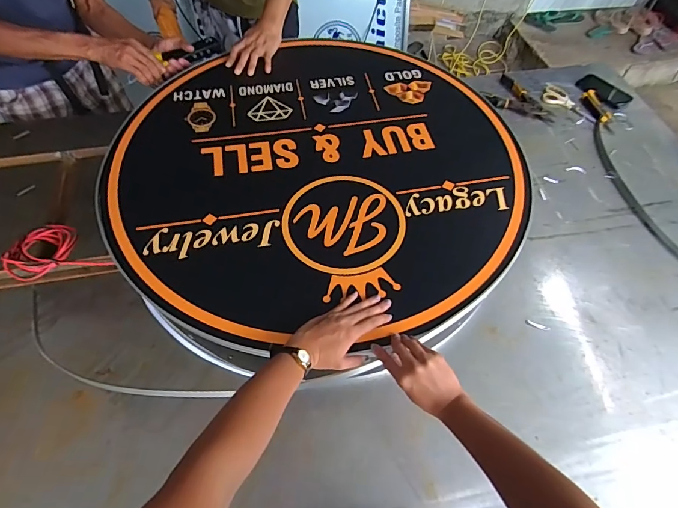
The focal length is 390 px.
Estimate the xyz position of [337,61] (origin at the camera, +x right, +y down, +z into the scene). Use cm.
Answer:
(-0.3, -51.7, 104.4)

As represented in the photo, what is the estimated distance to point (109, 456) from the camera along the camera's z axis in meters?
0.682

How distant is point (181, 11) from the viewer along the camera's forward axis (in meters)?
1.731

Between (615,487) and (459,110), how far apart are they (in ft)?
2.762

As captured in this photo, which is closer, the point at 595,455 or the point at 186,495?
the point at 186,495

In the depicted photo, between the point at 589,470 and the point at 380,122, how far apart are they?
2.701ft

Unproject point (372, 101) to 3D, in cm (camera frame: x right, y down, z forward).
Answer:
(8.5, -37.7, 96.3)

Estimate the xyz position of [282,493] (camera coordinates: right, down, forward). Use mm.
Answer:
(-94, 401, 653)

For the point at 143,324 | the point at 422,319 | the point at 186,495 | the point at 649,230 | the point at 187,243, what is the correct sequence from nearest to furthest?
the point at 186,495, the point at 422,319, the point at 187,243, the point at 143,324, the point at 649,230

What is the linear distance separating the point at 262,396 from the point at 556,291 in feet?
2.394

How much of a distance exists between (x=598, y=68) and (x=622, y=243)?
863 millimetres

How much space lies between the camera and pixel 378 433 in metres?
0.702

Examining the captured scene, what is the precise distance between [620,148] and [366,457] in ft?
3.828

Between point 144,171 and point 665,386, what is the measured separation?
114.8 cm

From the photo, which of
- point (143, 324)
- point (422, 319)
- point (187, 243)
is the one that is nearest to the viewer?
point (422, 319)

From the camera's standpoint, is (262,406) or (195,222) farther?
(195,222)

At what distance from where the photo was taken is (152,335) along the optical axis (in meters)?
0.803

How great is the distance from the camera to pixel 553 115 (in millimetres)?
1217

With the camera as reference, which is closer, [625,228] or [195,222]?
[195,222]

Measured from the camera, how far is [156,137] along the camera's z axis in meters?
0.871

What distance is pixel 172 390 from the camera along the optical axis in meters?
0.746

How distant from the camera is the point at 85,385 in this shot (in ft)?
2.402

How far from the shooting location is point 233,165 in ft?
2.747
